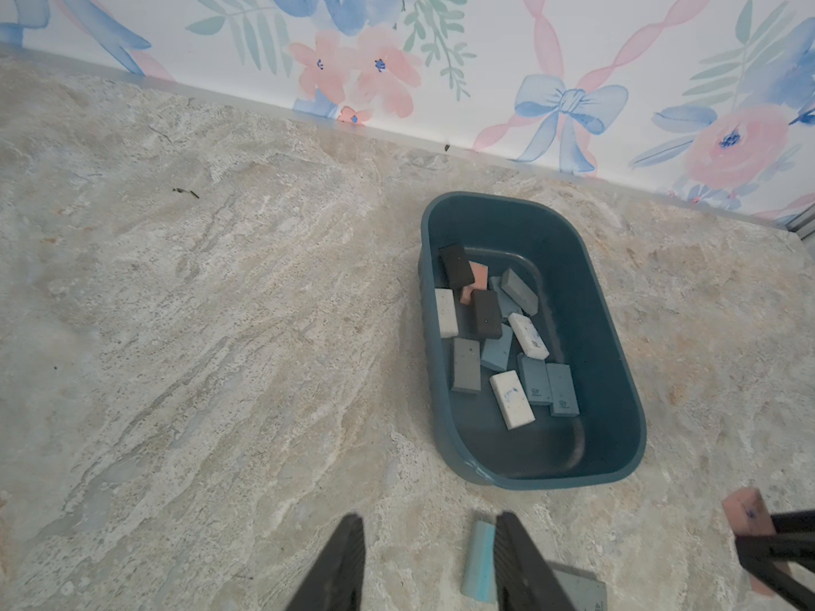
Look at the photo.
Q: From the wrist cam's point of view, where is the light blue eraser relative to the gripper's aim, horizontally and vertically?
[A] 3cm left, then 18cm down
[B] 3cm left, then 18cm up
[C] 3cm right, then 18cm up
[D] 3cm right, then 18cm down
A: [D]
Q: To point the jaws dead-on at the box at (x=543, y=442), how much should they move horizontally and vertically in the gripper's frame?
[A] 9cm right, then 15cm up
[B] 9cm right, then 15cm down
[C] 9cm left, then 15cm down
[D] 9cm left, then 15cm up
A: [B]
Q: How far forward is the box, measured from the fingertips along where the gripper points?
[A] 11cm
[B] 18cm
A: [B]
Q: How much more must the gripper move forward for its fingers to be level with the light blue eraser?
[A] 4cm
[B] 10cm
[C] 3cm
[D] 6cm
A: [B]
